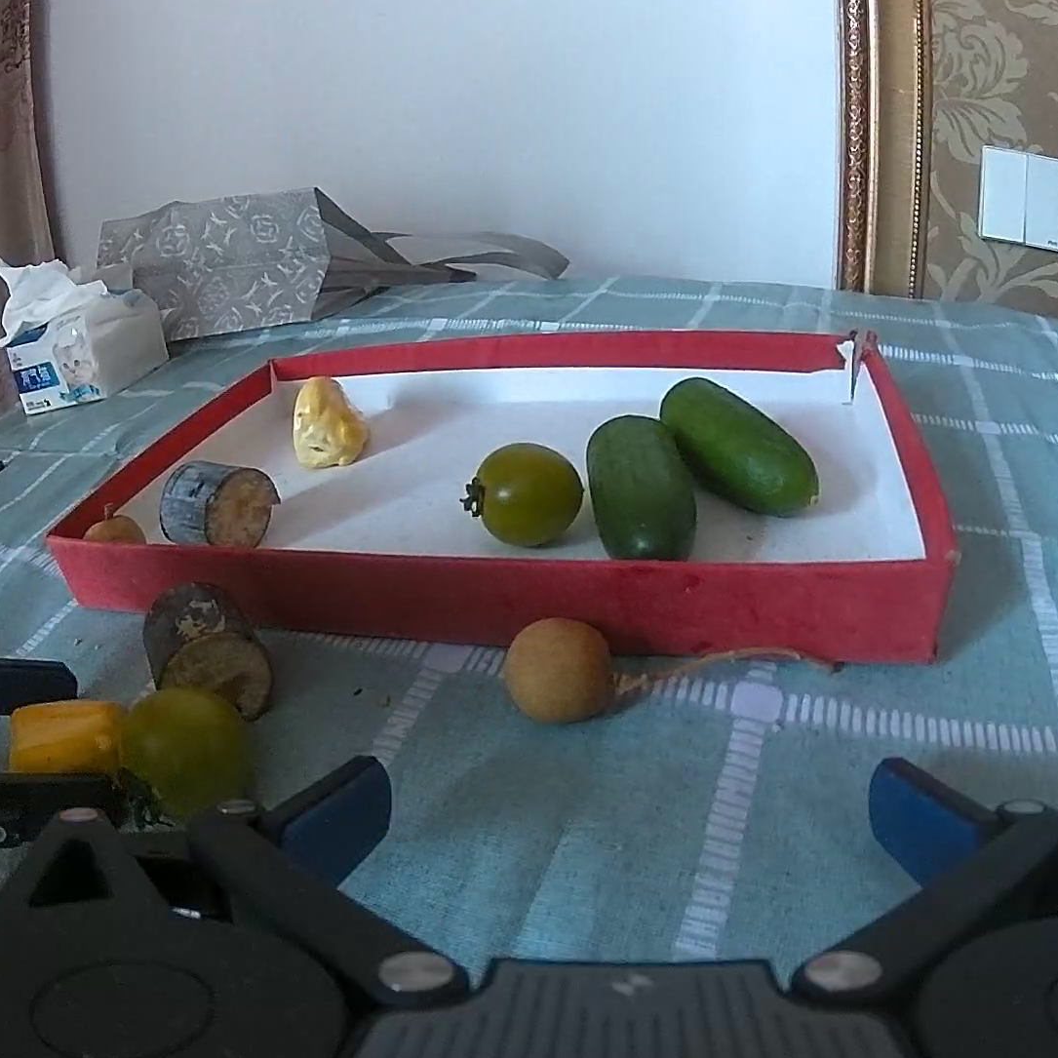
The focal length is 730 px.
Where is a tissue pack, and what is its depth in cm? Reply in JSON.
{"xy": [80, 354], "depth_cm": 44.2}
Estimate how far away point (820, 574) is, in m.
0.17
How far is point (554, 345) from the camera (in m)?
0.34
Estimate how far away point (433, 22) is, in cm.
63.0
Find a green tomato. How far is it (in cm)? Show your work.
Pixel: (526, 493)
Edges: (478, 468), (573, 521)
Apparent span = √((573 - 478)² + (521 - 468)²) = 109 px
Physical span ≈ 3.6 cm
Depth = focal length × physical span / apparent span = 730 × 3.6 / 109 = 24.1 cm
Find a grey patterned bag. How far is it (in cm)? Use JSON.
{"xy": [231, 254], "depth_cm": 52.2}
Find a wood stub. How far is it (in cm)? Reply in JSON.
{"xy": [215, 502], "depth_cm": 23.2}
